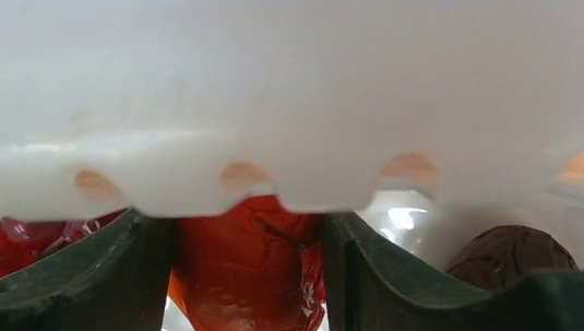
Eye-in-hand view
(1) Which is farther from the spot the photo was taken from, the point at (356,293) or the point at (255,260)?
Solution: point at (255,260)
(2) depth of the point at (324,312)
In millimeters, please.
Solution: 142
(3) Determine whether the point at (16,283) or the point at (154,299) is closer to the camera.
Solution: point at (16,283)
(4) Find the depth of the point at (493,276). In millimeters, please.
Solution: 139
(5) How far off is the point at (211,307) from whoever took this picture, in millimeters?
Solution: 133
